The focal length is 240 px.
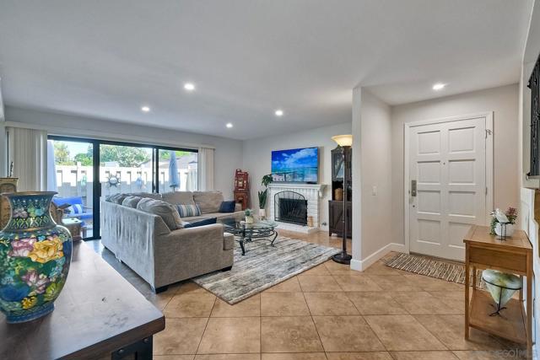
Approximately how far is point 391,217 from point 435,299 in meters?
1.69

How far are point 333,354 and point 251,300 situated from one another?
0.98 m

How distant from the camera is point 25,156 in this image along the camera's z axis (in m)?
4.04

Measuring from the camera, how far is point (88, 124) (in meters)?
4.72

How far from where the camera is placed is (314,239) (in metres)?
4.88

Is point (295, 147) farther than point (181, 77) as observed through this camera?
Yes

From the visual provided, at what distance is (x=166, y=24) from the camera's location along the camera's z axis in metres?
1.90

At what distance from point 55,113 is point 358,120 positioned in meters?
5.14

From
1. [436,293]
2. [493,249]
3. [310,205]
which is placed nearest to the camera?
[493,249]

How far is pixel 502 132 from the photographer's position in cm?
315

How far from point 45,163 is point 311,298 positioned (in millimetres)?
4911

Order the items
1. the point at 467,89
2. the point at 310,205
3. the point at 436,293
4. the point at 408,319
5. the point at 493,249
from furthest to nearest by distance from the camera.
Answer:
the point at 310,205 → the point at 467,89 → the point at 436,293 → the point at 408,319 → the point at 493,249

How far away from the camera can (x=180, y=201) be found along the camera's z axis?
18.2 ft

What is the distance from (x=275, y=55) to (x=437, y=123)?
2.73m

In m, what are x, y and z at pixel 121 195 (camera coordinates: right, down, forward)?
(-2.51, 0.26, 4.14)

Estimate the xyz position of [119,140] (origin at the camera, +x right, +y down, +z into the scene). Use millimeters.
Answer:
(-3163, -833, 5125)

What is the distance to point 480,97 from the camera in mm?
3291

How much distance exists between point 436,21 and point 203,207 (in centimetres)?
523

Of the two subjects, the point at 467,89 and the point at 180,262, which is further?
the point at 467,89

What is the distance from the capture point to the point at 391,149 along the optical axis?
4.01m

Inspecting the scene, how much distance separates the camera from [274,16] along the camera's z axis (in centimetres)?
182

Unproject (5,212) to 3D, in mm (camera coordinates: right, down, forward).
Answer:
(-1694, 211, 1563)

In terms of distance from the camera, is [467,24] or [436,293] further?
[436,293]
